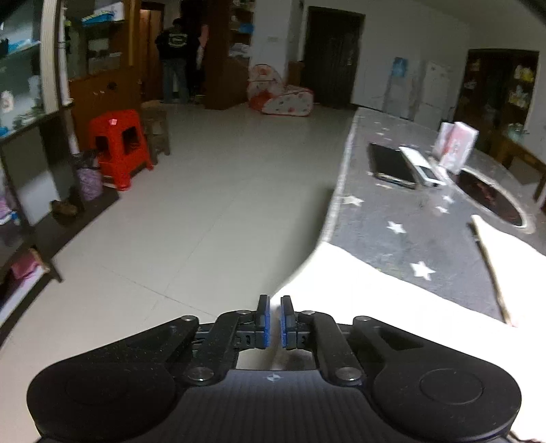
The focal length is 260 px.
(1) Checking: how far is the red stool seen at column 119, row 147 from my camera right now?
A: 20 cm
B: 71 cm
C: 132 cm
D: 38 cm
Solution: C
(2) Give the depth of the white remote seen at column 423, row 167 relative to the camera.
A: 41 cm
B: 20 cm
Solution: A
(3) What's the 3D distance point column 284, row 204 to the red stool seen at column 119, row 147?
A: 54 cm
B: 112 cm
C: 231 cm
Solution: B
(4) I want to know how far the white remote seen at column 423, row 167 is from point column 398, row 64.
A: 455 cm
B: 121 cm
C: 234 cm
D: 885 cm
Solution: A
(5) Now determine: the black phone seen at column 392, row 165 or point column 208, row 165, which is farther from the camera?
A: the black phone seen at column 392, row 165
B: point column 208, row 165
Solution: B
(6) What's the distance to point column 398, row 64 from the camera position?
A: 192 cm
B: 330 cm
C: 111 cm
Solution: B
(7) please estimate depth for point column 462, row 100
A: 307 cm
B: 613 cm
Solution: A
